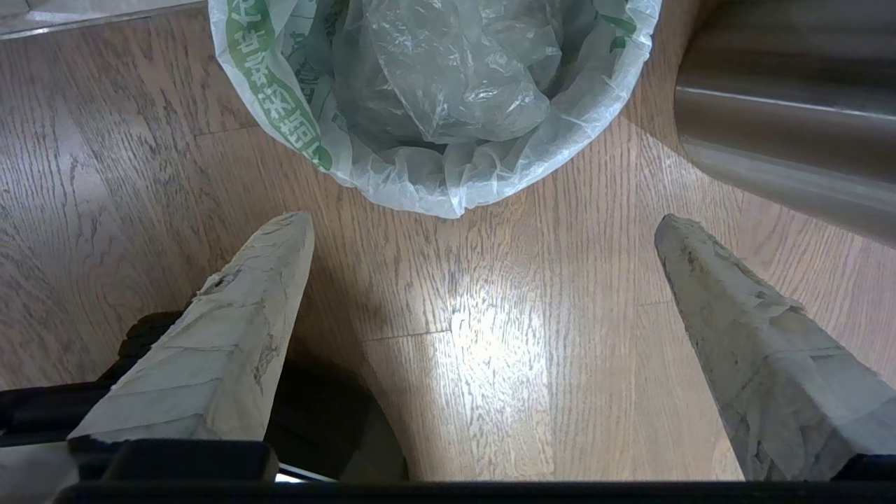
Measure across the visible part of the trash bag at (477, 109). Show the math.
Real size ≈ 18.3 cm
Opposite edges: (249, 109), (620, 109)
Size in pixels = 620 − 249 = 371 px
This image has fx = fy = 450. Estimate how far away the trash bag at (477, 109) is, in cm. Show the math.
Distance = focal length × real size / size in pixels = 450 × 18.3 / 371 = 22.2 cm
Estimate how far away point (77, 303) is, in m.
0.612
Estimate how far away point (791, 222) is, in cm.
57.7
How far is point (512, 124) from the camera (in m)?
0.240
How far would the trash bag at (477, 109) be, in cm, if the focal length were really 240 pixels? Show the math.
Distance = focal length × real size / size in pixels = 240 × 18.3 / 371 = 11.8 cm
